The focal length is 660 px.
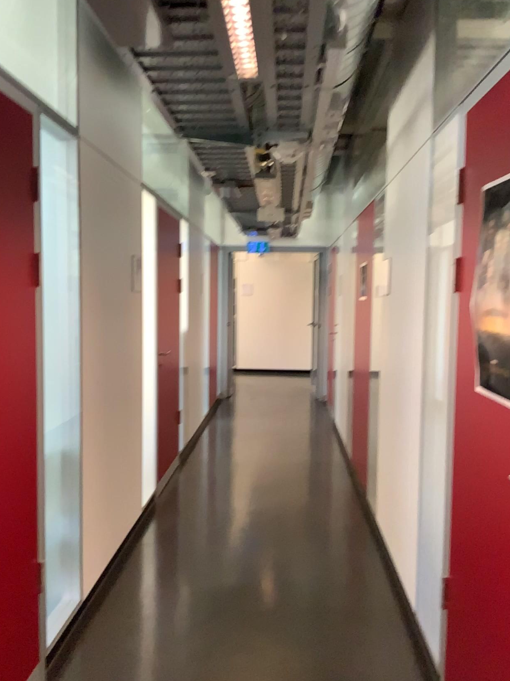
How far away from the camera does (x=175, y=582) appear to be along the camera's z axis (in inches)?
132

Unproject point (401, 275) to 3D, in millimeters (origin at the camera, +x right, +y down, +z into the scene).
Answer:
(729, -324, 3302)

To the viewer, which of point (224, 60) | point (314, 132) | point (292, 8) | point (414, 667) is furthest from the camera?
point (314, 132)

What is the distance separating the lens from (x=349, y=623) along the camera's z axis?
297 centimetres

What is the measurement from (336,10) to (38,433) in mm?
1737

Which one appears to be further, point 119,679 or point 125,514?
point 125,514

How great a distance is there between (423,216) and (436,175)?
25cm

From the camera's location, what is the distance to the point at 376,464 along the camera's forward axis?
431cm

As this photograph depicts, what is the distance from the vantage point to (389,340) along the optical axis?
3654 millimetres

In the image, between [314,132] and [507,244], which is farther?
[314,132]

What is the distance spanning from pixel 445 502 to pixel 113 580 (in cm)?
184

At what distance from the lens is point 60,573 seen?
9.10 ft

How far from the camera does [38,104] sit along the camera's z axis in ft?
7.92

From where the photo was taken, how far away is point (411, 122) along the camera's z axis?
3.23 meters

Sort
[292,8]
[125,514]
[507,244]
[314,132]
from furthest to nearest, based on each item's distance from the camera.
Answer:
[125,514], [314,132], [292,8], [507,244]

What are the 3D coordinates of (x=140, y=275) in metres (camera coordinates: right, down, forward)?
(-0.70, -0.40, 4.09)

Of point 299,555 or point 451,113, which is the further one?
point 299,555

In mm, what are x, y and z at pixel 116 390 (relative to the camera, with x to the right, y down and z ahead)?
(-759, 272, 3607)

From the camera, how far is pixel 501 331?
5.82 feet

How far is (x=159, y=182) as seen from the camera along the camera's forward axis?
4.81 m

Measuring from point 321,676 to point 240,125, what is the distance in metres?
2.49

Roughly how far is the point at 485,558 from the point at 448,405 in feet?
1.99

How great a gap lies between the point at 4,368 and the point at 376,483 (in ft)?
8.94
